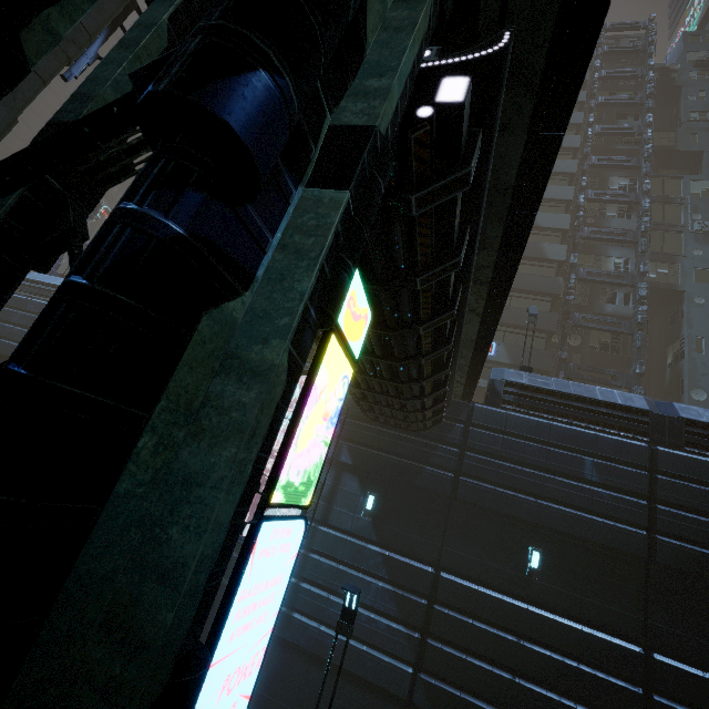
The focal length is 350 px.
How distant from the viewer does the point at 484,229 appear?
597 centimetres

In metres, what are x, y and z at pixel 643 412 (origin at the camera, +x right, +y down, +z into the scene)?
(10.61, 2.14, 13.04)

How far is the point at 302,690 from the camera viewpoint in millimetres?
11422

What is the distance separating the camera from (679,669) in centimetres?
980

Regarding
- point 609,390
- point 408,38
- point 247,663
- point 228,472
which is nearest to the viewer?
point 228,472

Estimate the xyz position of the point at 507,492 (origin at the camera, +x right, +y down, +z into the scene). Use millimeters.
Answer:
(5349, 4809, 12359)

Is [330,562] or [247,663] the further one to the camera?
[330,562]

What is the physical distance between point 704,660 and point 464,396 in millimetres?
9698

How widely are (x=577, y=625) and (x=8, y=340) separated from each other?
3008 centimetres

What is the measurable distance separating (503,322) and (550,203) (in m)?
12.0

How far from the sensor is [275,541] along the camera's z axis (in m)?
2.28

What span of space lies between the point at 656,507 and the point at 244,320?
49.0 ft

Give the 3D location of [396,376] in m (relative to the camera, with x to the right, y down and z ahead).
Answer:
(1.00, 0.52, 8.50)

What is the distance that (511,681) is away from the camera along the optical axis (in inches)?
409

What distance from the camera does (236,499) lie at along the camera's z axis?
5.04 feet

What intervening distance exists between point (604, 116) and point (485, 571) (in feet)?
143

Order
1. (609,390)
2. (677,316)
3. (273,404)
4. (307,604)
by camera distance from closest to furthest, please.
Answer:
(273,404) → (307,604) → (609,390) → (677,316)

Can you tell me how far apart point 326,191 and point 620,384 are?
2739 centimetres

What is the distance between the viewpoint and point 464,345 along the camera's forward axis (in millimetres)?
10016

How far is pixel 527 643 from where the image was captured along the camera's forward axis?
10.7m

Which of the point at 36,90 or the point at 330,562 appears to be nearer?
the point at 36,90

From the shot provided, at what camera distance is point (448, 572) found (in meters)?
12.1

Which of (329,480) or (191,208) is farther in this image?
(329,480)
